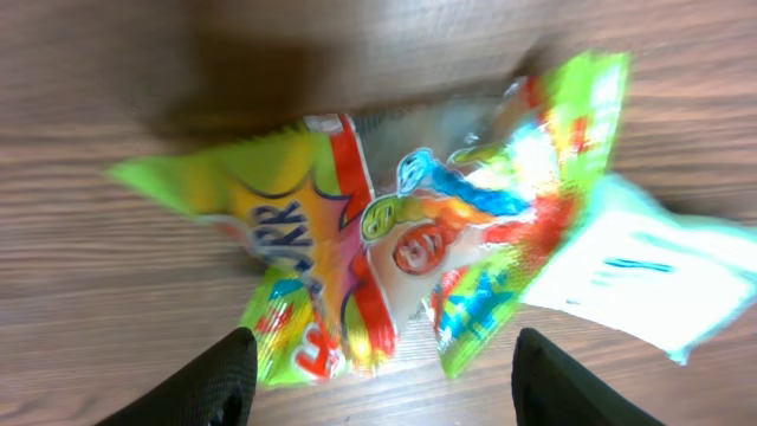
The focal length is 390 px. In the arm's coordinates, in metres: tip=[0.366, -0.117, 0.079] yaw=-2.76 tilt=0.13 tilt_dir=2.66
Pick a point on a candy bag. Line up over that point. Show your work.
Candy bag: at (645, 258)
Spot straight below the gripper: (368, 268)
Gap right in the image ≈ 0.113 m
Gap up in the image ≈ -0.016 m, after correcting for the viewing angle (in raw pixels, the point is above the landing spot)
Image right, in the arm's axes = (cos(yaw), sin(yaw)) = (cos(-2.76), sin(-2.76)) = (-0.928, -0.372)
Image up, in the arm's axes = (-sin(yaw), cos(yaw)) = (0.372, -0.928)
Move = gap right × image right + gap up × image up = 0.113 × (-0.928, -0.372) + (-0.016) × (0.372, -0.928) = (-0.111, -0.027) m
Target = tip + move = (0.366, -0.117) + (-0.111, -0.027) = (0.255, -0.144) m
Distance to move = √((-0.111)² + (-0.027)²) = 0.114 m
Lined up already (within 0.02 m)? 0.114 ≥ 0.02, so no
